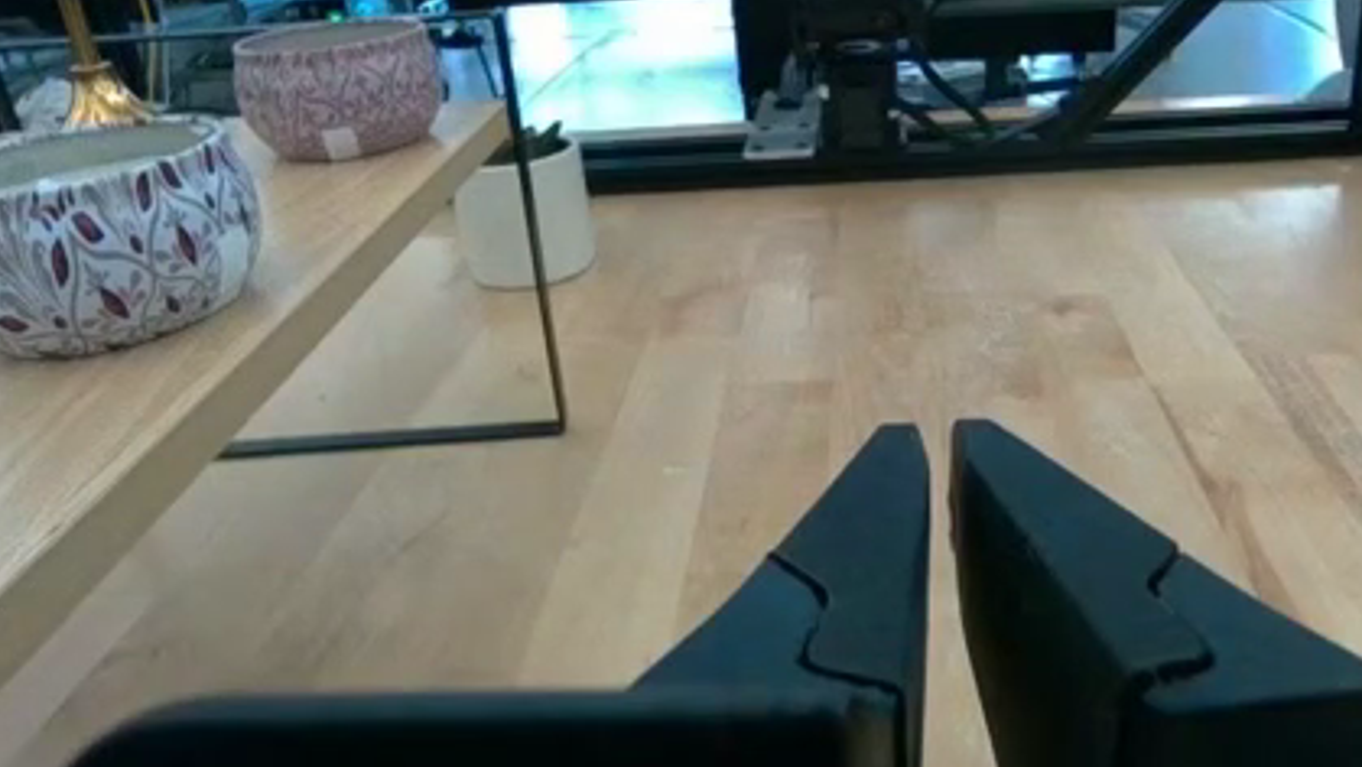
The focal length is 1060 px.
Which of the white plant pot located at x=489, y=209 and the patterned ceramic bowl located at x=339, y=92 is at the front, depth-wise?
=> That's the patterned ceramic bowl.
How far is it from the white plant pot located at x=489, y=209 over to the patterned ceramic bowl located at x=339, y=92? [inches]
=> Best guess: 10.5 inches.
